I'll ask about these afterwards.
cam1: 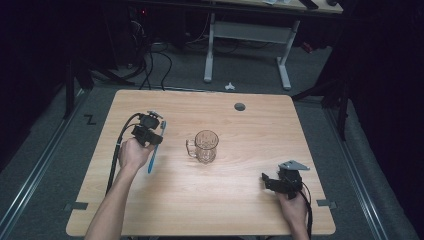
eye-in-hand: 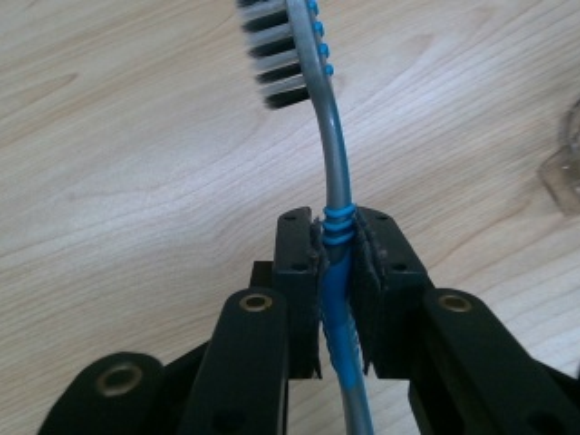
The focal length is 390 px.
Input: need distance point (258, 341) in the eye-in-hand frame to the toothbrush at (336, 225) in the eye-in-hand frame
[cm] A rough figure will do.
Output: Point (258, 341) in the eye-in-hand frame and the toothbrush at (336, 225) in the eye-in-hand frame are 4 cm apart.
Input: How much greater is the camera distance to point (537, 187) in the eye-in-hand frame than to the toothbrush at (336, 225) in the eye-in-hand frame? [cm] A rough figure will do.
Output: The depth gap between the toothbrush at (336, 225) in the eye-in-hand frame and the farther point (537, 187) in the eye-in-hand frame is 9 cm.
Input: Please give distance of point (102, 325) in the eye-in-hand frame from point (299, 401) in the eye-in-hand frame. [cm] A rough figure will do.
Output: The actual distance between point (102, 325) in the eye-in-hand frame and point (299, 401) in the eye-in-hand frame is close to 9 cm.
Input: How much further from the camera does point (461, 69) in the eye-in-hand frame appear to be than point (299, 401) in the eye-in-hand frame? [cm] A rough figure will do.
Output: The depth of point (461, 69) in the eye-in-hand frame minus the depth of point (299, 401) in the eye-in-hand frame comes out to 3 cm.
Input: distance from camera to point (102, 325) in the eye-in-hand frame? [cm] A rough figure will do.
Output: Point (102, 325) in the eye-in-hand frame sits 17 cm from the camera.
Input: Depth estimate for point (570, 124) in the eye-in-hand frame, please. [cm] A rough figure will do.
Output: The image puts point (570, 124) in the eye-in-hand frame at a depth of 19 cm.
